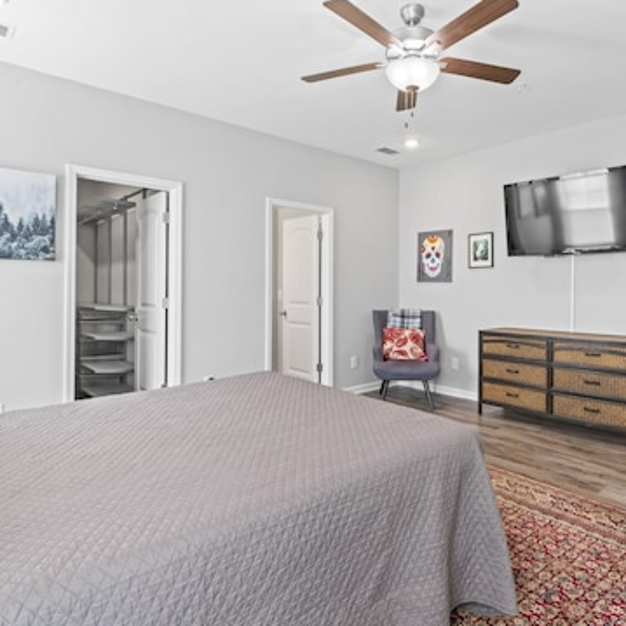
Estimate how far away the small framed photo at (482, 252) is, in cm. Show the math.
Edge pixels: (481, 232), (481, 269)
Actual span ≈ 38.5 cm
Apparent span = 269 - 232 = 37 px
Focal length ≈ 480 px
Distance = focal length × actual span / apparent span = 480 × 38.5 / 37 = 499.5 cm
